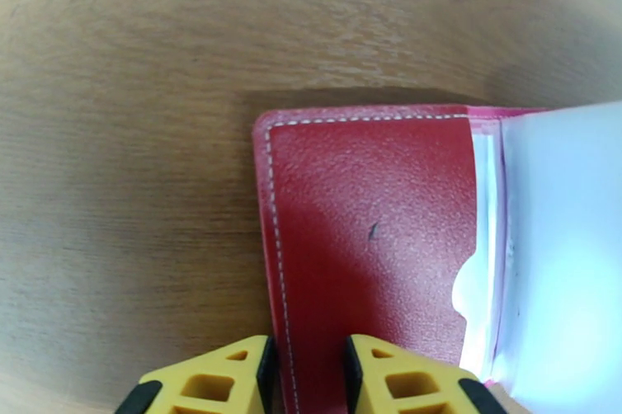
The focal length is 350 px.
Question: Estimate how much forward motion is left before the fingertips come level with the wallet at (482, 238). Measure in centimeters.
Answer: 1.5 centimeters

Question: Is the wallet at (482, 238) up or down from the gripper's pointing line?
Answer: up

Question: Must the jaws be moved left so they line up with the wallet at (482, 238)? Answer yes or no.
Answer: no

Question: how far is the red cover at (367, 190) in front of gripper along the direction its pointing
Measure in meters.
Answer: 0.016 meters

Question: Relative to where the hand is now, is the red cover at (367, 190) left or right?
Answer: right

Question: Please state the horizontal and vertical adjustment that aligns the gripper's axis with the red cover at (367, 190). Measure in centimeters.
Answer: 1.0 centimeters to the right, then 4.1 centimeters up

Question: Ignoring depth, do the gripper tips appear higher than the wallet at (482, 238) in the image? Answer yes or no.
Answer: no

